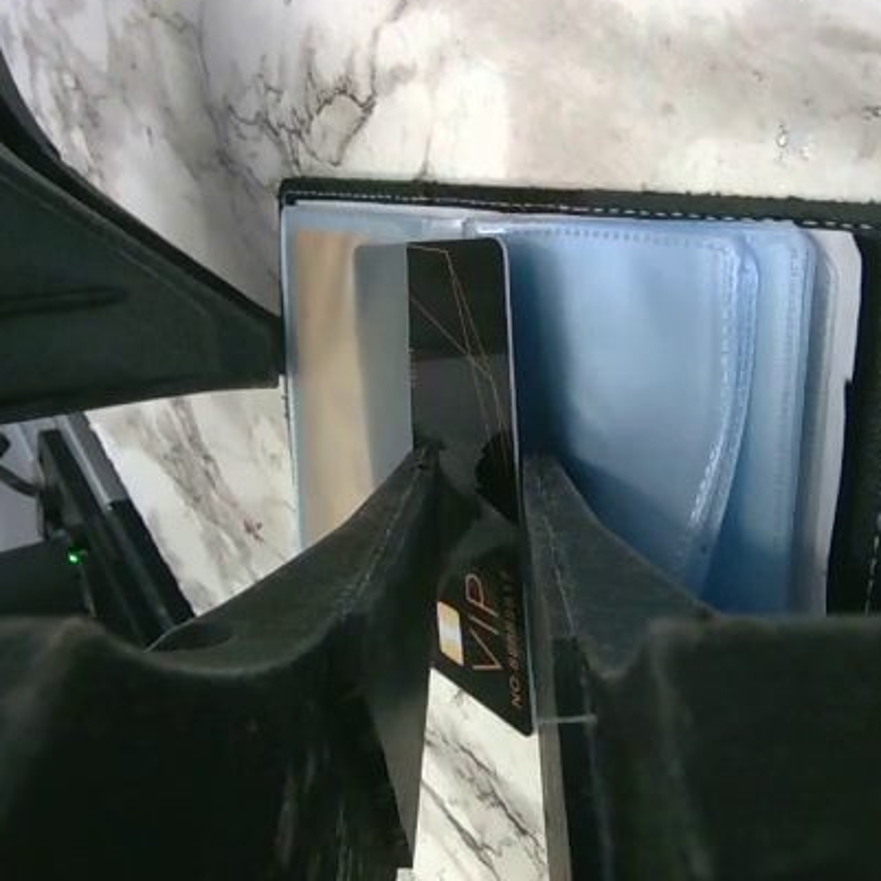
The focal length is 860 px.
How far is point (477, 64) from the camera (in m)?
0.156
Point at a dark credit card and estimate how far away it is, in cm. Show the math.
Position in the image: (458, 282)
Edges: (453, 243), (480, 699)
Apparent size = √((480 − 453)² + (699 − 243)²) = 457 px
Actual size ≈ 8.5 cm
Distance from the camera = focal length × actual size ÷ apparent size = 860 × 8.5 ÷ 457 = 16.0 cm
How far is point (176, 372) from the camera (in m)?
0.191
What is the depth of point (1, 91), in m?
0.209
